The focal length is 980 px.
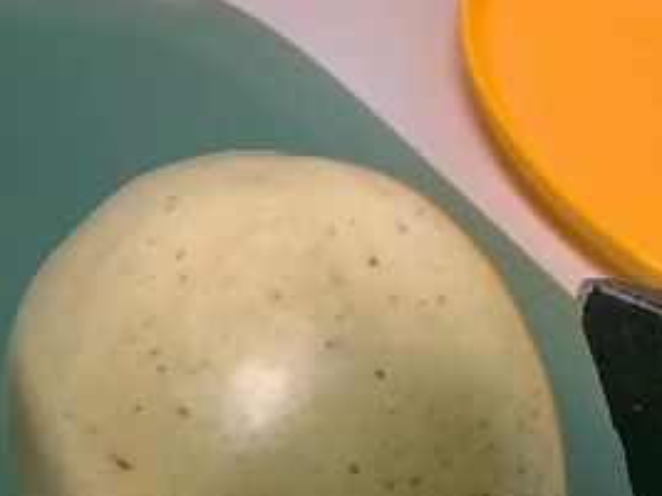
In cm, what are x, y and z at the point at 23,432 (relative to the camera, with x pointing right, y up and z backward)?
(-3.8, -2.3, -11.7)

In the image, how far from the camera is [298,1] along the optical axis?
288mm

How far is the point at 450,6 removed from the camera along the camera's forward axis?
300mm

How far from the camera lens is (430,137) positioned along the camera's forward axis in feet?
0.84

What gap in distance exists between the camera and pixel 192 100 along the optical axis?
0.24m

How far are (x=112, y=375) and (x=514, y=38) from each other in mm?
201

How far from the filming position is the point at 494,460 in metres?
0.11

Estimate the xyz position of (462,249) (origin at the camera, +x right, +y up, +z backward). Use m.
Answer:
(0.015, 0.000, -0.124)

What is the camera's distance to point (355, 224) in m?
0.12

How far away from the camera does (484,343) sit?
113mm

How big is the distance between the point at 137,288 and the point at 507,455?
44 mm

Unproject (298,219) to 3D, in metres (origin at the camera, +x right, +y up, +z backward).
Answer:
(-0.004, 0.003, -0.115)

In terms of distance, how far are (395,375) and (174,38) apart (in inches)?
6.92

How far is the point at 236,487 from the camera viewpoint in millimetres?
104

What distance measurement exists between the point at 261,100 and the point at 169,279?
0.15m

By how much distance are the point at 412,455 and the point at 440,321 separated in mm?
16

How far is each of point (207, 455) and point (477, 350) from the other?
3.2 centimetres

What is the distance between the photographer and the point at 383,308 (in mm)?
110
